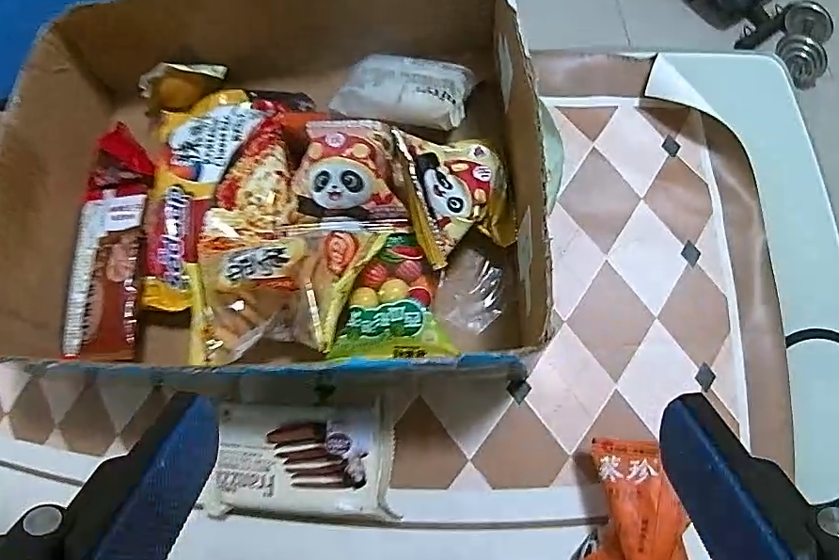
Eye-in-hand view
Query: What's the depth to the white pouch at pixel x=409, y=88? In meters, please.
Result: 0.379 meters
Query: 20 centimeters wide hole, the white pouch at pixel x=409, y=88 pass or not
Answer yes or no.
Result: yes
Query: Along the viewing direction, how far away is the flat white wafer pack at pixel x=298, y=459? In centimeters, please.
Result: 32.4 centimeters
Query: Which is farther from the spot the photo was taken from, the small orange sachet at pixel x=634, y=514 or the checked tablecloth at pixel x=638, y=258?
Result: the checked tablecloth
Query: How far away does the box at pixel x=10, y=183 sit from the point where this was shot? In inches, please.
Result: 12.9 inches
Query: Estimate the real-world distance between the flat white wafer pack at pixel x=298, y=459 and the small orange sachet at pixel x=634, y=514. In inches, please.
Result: 7.8 inches
